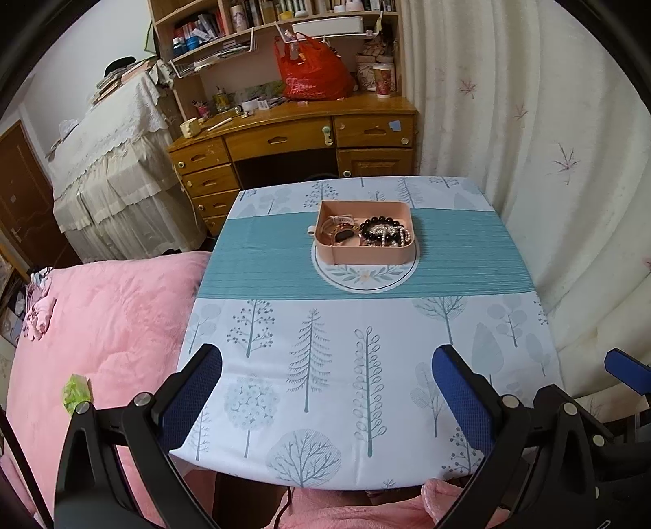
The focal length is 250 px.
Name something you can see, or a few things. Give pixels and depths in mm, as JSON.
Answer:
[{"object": "pink tray", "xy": [367, 251], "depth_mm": 413}, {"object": "worktop", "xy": [406, 366], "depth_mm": 325}]

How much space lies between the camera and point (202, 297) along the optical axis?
0.450 metres

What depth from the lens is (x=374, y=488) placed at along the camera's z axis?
22.9 centimetres

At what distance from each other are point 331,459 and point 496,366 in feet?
0.898

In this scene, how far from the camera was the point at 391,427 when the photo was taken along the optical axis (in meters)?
0.277

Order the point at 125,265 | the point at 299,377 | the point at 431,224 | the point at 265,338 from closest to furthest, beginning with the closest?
the point at 299,377
the point at 265,338
the point at 431,224
the point at 125,265

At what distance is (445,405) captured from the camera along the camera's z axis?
0.920 ft

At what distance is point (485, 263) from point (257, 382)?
0.451 m

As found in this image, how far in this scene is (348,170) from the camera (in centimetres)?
106.1

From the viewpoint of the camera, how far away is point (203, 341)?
39.2 cm

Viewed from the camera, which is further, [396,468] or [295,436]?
[295,436]

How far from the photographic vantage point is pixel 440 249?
0.441 meters

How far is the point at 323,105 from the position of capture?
918mm

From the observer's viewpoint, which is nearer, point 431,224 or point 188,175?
point 431,224

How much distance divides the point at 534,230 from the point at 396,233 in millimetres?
284

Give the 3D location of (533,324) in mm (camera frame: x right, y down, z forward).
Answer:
(364, 85, 315)

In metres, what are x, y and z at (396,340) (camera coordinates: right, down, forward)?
(0.106, 0.096, 0.351)

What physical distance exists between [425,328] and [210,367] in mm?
332
